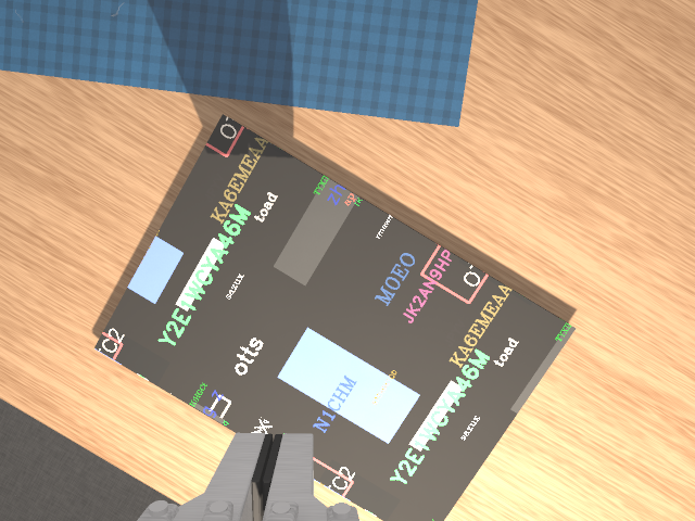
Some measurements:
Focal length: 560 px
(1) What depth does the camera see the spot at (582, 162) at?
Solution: 28.7 cm
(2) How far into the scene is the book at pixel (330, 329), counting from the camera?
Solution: 29.3 cm
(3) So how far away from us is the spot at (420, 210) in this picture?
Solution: 29.4 cm
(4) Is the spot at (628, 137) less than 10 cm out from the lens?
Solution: no
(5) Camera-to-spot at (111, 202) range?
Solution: 30.3 cm
